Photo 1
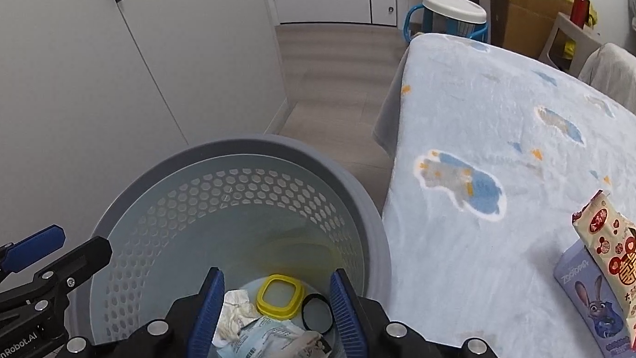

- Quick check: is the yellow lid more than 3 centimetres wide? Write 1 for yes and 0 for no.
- 1
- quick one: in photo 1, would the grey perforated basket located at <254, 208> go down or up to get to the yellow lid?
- down
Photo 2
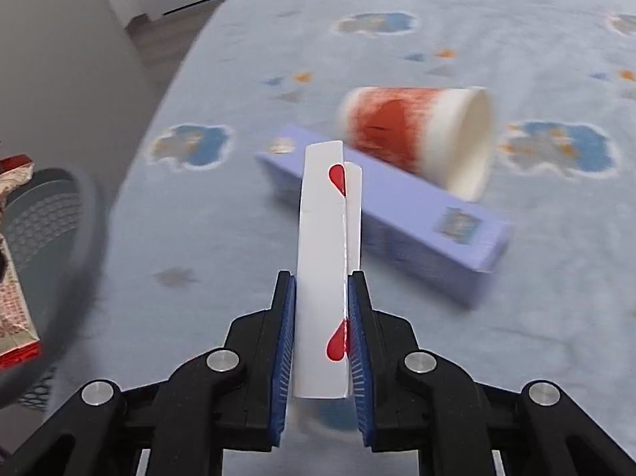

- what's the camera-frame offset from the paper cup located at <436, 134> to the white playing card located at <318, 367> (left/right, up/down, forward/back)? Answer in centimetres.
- left by 5.8 centimetres, then down by 7.7 centimetres, then back by 9.0 centimetres
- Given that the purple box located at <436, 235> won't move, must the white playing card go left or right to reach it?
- right
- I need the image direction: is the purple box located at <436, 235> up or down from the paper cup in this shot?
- down
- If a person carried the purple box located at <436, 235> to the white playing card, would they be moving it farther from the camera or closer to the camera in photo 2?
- closer
